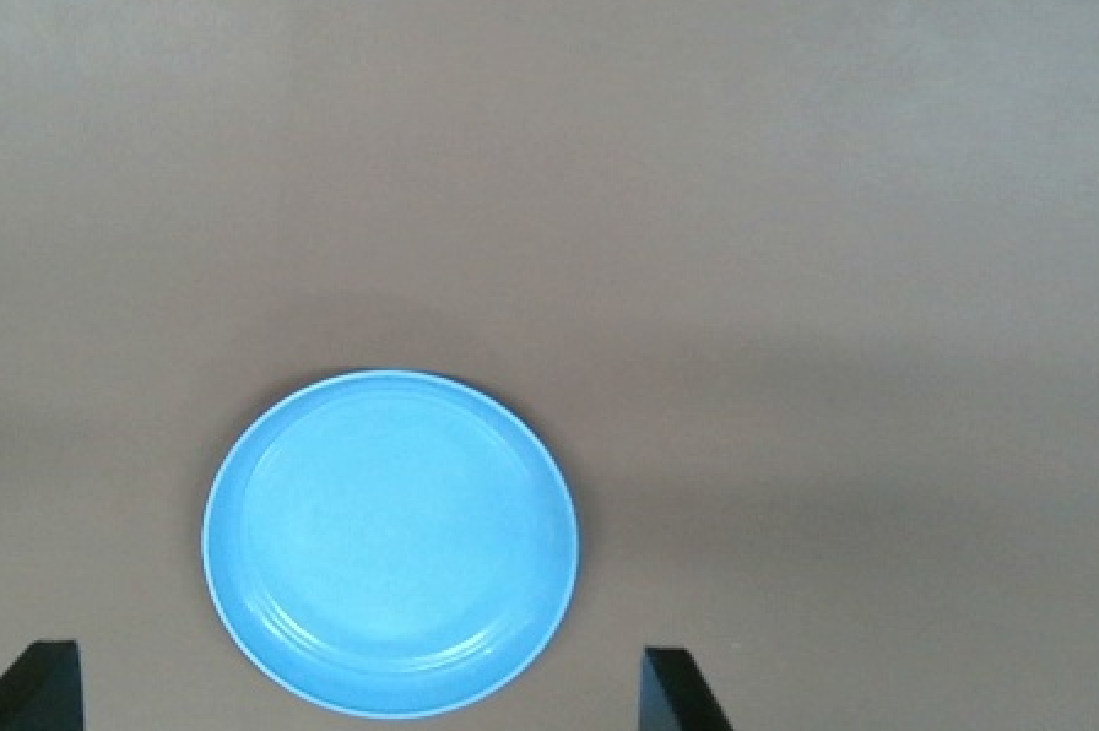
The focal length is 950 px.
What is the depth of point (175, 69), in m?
0.470
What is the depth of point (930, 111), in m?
0.469
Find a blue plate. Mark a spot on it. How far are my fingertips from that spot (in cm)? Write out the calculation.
Where the fingertips would meet: pixel (370, 668), depth ≈ 16.4 cm
Blue plate: pixel (391, 533), depth ≈ 51.0 cm
Ahead = object depth − fingertip depth = 51.0 − 16.4 = 34.6 cm
Right of the fingertips ≈ -1.2 cm
Down from the fingertips ≈ 5.3 cm
Straight-line distance = √(ahead² + right² + down²) = √(34.6² + (-1.2)² + 5.3²) = 35.0 cm
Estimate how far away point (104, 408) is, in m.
0.507
